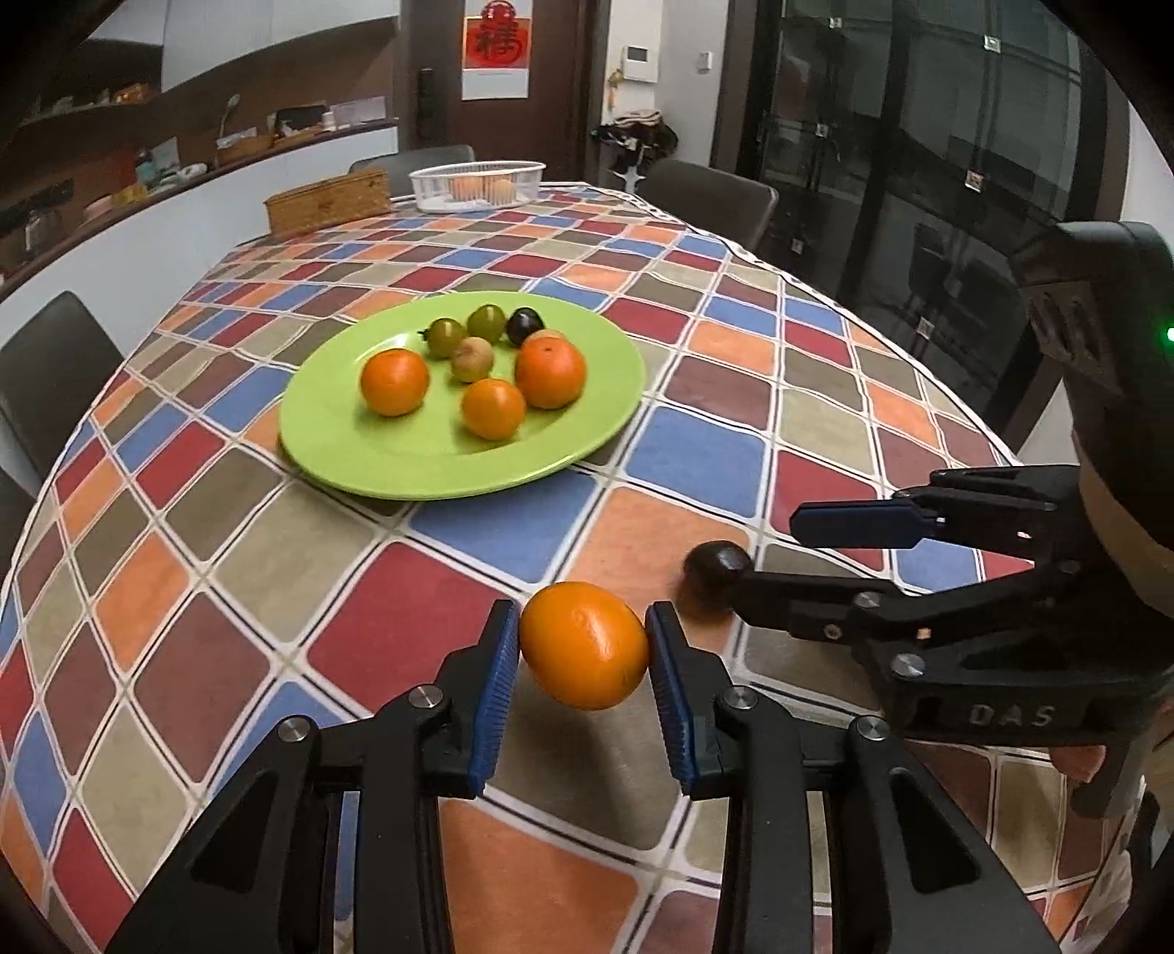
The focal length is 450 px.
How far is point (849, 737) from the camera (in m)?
0.065
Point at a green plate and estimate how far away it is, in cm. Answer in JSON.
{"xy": [422, 455], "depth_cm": 21.3}
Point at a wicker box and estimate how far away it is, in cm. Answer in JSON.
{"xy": [352, 197], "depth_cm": 63.8}
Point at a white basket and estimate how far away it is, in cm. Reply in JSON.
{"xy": [462, 187], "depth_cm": 60.9}
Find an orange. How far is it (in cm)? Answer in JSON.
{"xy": [585, 647], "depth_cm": 10.4}
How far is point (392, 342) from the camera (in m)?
0.286
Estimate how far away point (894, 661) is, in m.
0.078
